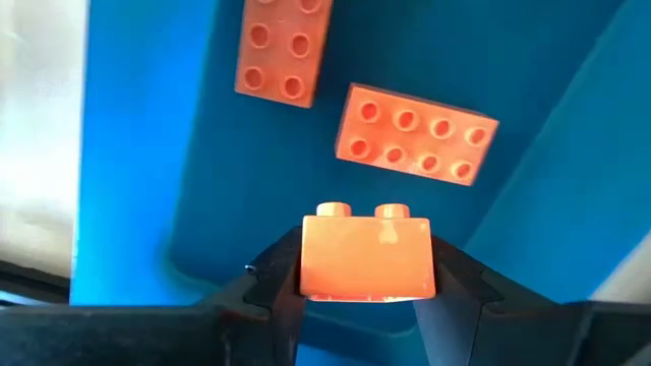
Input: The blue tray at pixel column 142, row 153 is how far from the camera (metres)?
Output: Approx. 0.139 metres.
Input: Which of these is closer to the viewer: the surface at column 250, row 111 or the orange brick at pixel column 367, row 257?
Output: The orange brick at pixel column 367, row 257.
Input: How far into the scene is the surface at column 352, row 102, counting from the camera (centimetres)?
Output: Approx. 12.6 centimetres.
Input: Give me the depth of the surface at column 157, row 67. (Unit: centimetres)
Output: Approx. 12.7 centimetres.
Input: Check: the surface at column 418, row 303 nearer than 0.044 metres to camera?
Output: No.
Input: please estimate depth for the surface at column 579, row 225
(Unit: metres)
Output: Approx. 0.162 metres.
